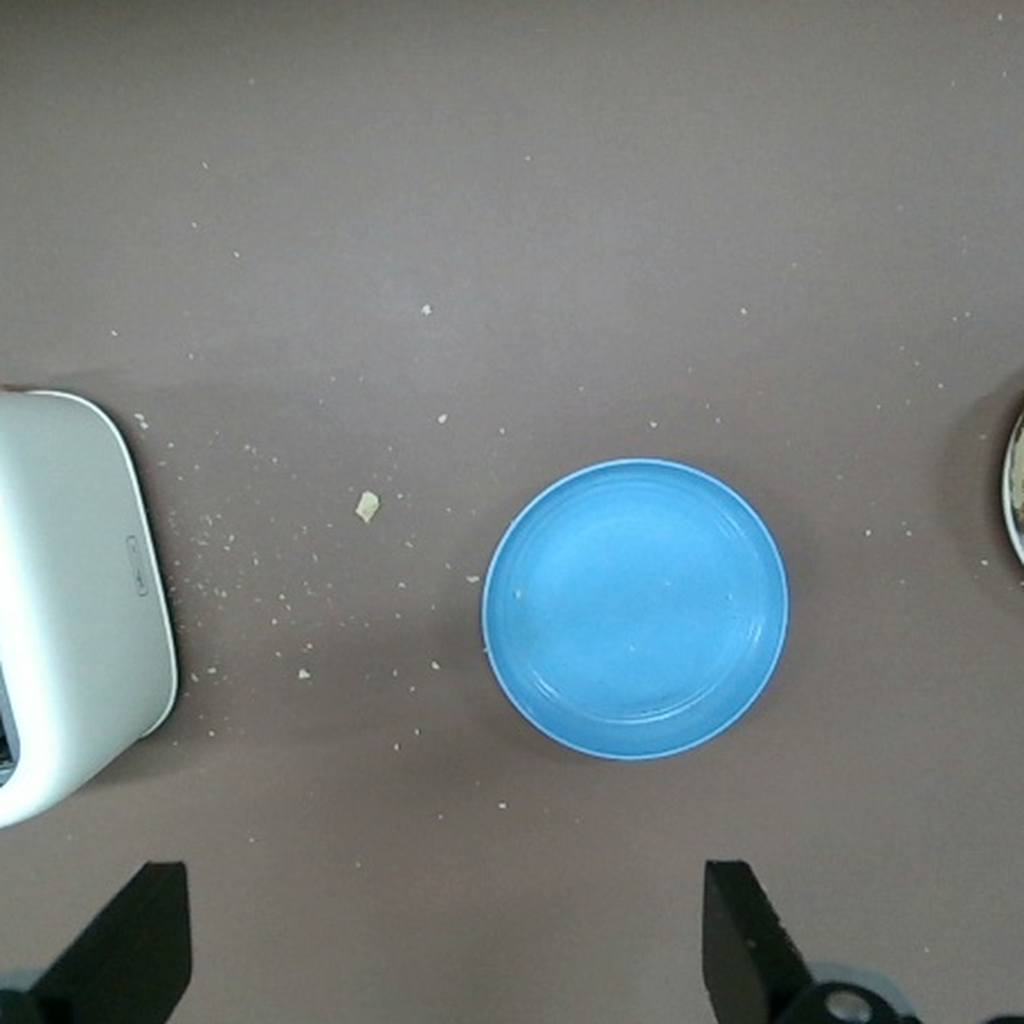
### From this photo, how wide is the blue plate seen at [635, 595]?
19.8cm.

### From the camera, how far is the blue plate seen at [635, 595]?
58.1cm.

